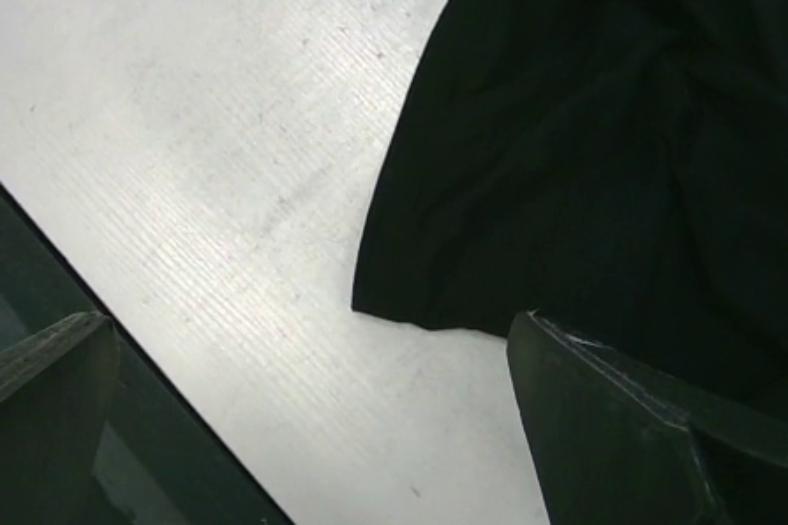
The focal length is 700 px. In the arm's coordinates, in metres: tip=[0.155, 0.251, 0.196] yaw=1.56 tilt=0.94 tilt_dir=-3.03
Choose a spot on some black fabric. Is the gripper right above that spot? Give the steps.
Black fabric: pixel (637, 148)
Where the gripper would land: (372, 296)
Offset right in the image ≈ 0.119 m
Offset up in the image ≈ 0.066 m
Image right, in the arm's axes = (cos(yaw), sin(yaw)) = (cos(1.56), sin(1.56)) = (0.011, 1.000)
Image up, in the arm's axes = (-sin(yaw), cos(yaw)) = (-1.000, 0.011)
Move = offset right × image right + offset up × image up = 0.119 × (0.011, 1.000) + 0.066 × (-1.000, 0.011) = (-0.065, 0.120) m
Goal = tip + move = (0.155, 0.251) + (-0.065, 0.120) = (0.090, 0.371) m
Length of the move = √((-0.065)² + 0.120²) = 0.136 m
Lined up (within 0.02 m)? 0.136 ≥ 0.02, so no
